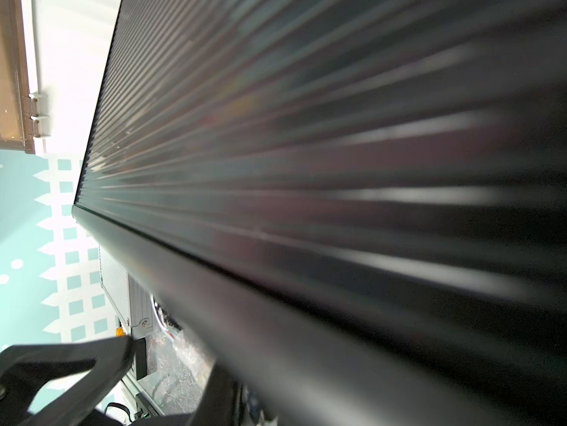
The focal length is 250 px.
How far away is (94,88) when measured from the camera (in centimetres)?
33.3

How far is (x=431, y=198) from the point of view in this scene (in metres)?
0.054

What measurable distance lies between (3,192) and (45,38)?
19.20 inches

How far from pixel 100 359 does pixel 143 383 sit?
0.551 metres

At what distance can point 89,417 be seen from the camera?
0.077 m

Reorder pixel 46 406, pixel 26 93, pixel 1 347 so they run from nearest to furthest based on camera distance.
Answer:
1. pixel 46 406
2. pixel 26 93
3. pixel 1 347

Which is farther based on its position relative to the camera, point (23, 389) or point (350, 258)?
point (23, 389)

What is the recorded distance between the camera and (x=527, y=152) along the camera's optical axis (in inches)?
1.82

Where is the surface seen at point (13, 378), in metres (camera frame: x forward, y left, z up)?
(0.106, 0.125, -0.072)

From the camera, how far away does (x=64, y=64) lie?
298mm

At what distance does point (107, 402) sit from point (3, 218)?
758 millimetres

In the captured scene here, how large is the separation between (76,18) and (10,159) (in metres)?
0.506

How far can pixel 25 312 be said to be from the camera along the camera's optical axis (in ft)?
1.768

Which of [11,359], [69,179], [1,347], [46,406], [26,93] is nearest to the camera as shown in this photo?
[46,406]

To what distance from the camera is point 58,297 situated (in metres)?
0.584

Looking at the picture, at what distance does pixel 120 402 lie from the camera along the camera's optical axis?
0.269 feet

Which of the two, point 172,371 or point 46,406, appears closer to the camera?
point 46,406

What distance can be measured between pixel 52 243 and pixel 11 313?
16.3 centimetres

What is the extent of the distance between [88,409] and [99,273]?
0.746 m

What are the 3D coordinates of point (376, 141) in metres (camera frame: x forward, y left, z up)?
(0.061, -0.021, 0.016)

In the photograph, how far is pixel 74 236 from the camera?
0.622 meters

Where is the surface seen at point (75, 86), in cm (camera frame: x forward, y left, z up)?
(31.6, 29.1, 16.5)

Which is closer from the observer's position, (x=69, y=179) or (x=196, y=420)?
(x=196, y=420)
